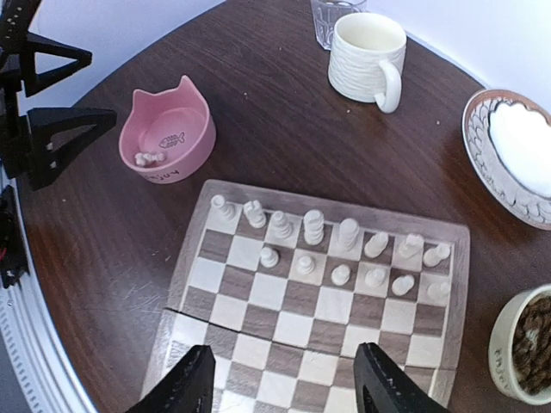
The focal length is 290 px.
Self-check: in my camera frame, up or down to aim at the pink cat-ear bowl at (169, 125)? up
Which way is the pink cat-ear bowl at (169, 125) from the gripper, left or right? left
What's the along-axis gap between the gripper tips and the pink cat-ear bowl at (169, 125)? 0.321 m
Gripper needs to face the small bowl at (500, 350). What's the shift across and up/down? 0.216 m to the right, 0.128 m down
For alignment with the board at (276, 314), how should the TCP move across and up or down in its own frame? 0.005 m to the left, 0.104 m down
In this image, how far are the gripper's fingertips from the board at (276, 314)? 0.164 m
